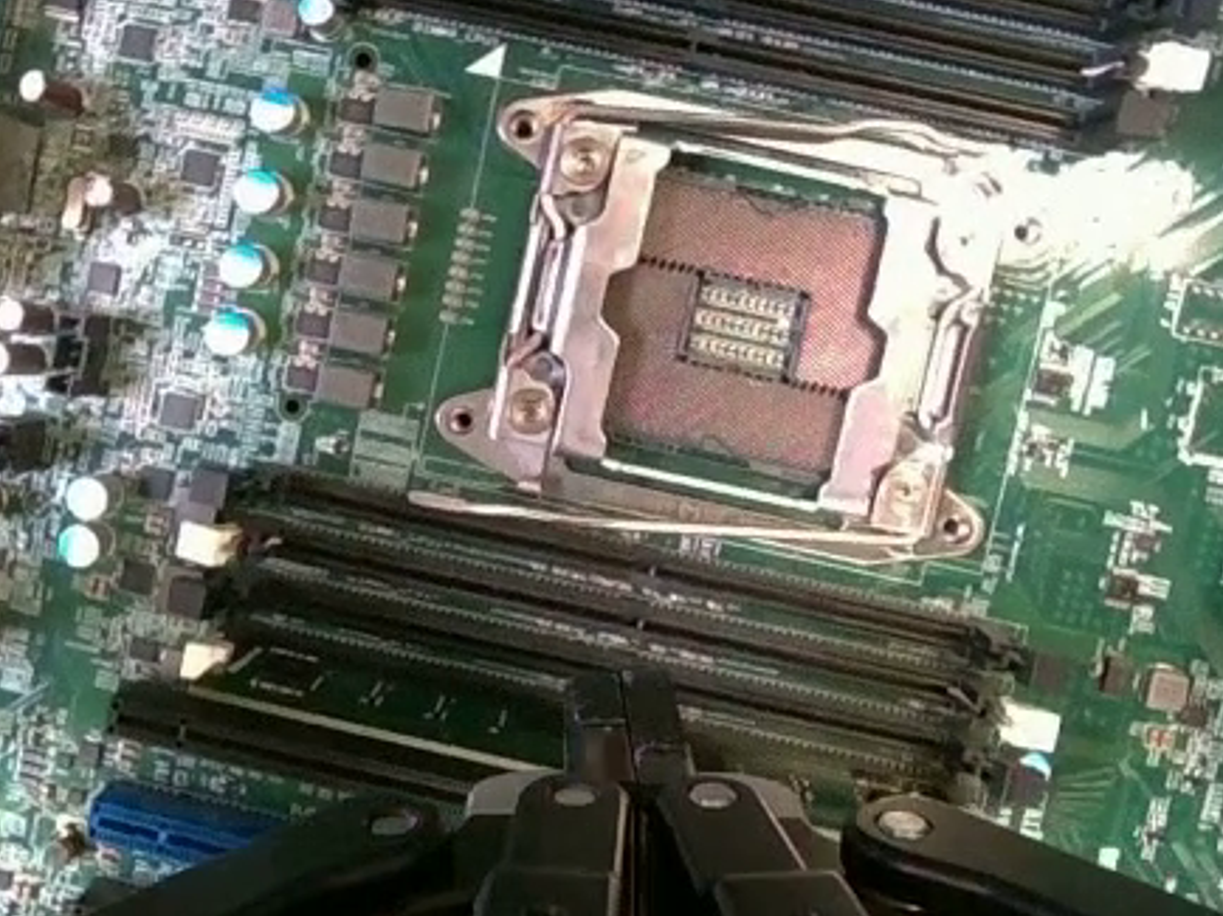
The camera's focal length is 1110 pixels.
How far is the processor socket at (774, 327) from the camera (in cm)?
20.1
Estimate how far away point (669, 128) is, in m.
0.202
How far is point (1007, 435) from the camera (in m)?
0.203
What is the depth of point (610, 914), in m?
0.085
